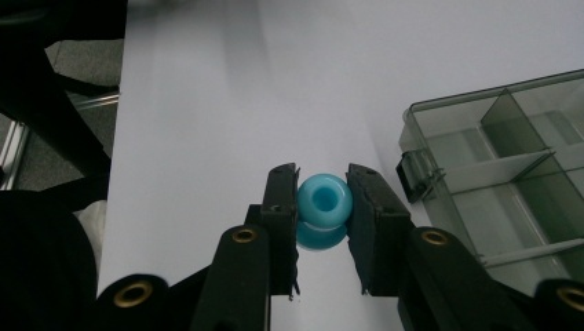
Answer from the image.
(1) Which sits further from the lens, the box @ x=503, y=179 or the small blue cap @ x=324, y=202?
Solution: The box.
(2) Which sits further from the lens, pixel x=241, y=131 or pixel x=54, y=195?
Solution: Pixel x=54, y=195.
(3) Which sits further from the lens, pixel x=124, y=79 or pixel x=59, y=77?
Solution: Pixel x=59, y=77.
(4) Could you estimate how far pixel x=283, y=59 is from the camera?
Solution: Approx. 27.7cm.
